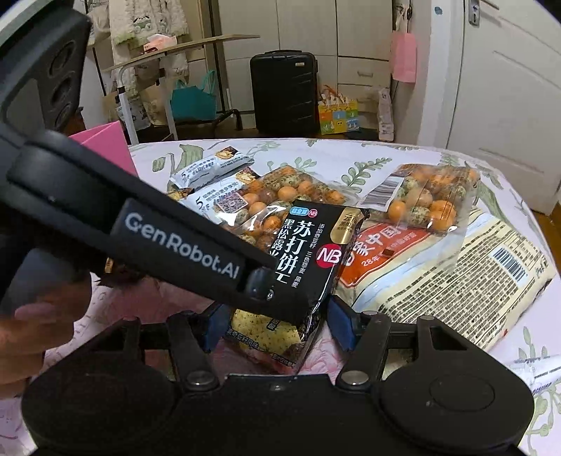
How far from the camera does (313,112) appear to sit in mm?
1383

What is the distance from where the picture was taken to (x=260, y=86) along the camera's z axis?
128.1 cm

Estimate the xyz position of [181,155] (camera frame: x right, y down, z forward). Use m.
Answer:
(-0.146, -0.136, 0.372)

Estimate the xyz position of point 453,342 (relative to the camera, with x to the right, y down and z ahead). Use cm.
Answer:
(5.9, 3.3, 6.8)

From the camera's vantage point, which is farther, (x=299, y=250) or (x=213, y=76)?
(x=213, y=76)

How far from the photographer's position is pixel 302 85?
4.131 feet

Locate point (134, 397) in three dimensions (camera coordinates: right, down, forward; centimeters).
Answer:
(-3.2, 3.4, 4.5)

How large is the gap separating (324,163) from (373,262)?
19.4cm

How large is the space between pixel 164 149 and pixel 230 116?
134.3cm

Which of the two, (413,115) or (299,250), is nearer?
(299,250)

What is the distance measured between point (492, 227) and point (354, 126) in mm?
1600

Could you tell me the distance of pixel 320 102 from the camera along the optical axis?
1.426m

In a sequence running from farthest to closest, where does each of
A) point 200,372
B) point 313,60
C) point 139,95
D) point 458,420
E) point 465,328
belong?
1. point 139,95
2. point 313,60
3. point 465,328
4. point 200,372
5. point 458,420

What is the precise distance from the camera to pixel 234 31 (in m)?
1.211

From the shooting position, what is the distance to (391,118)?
1372mm

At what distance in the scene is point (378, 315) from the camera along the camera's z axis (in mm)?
98

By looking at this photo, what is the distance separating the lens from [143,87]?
1245 millimetres

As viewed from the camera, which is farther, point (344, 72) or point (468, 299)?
point (344, 72)

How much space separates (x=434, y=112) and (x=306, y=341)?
3.821 feet

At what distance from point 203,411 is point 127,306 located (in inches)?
6.58

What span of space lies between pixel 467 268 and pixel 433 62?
108.8 cm

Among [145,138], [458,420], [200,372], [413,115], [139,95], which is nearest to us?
[458,420]

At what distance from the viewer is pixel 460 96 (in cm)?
76.8
